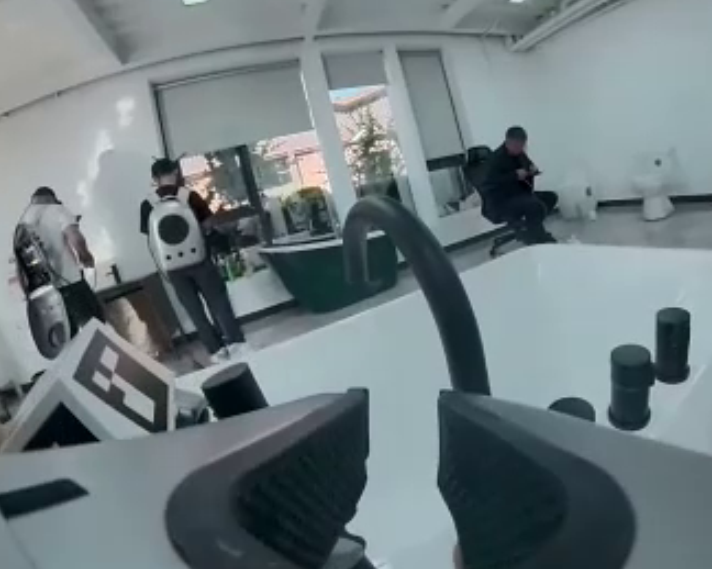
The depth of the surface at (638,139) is 2.79 m.
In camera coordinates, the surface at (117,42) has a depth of 2.27 m.
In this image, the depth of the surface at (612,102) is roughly 2.89 m.
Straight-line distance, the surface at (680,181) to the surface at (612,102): 1.27 m.
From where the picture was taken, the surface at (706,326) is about 0.50 m away.
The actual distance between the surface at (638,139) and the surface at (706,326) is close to 3.83 m.
